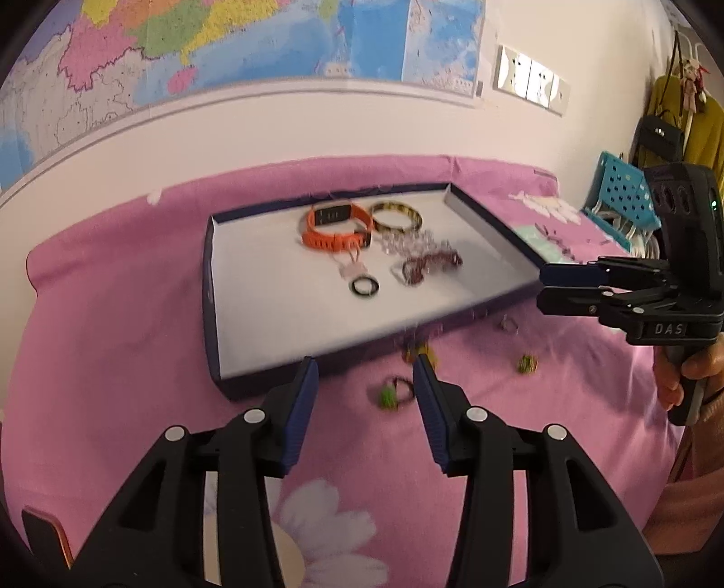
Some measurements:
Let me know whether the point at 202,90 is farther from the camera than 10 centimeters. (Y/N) Y
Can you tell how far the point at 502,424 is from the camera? Approx. 7.0 centimeters
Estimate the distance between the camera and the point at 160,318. Approx. 18.7 centimeters
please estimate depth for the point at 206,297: Approx. 17.0 centimeters
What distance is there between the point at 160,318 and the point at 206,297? Approx. 6.7 centimeters
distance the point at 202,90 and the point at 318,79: Approx. 14.0 centimeters
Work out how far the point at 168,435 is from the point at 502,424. Approx. 10.2 centimeters
